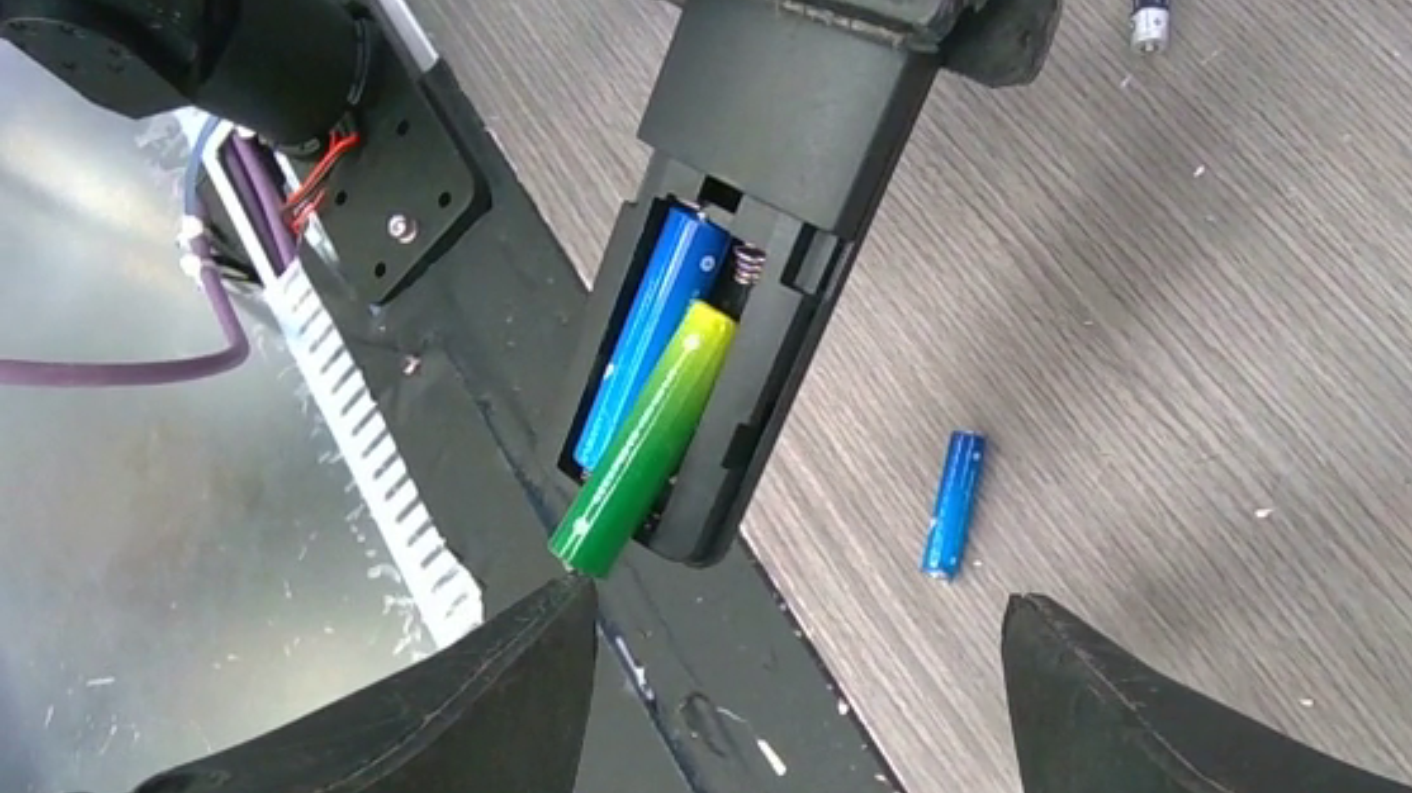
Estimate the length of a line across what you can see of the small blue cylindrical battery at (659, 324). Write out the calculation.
True size: about 3.4 cm
Endpoints: (617, 431), (702, 219)
Size in pixels = sqrt((702 - 617)^2 + (431 - 219)^2) = 228 px
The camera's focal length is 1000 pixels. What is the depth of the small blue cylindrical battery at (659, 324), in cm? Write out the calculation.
Depth = focal length * true size / size in pixels = 1000 * 3.4 / 228 = 14.9 cm
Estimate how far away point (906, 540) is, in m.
0.30
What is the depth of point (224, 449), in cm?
42.7
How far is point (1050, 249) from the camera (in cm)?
28.5
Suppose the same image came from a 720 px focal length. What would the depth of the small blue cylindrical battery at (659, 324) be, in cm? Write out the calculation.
Depth = focal length * true size / size in pixels = 720 * 3.4 / 228 = 10.7 cm
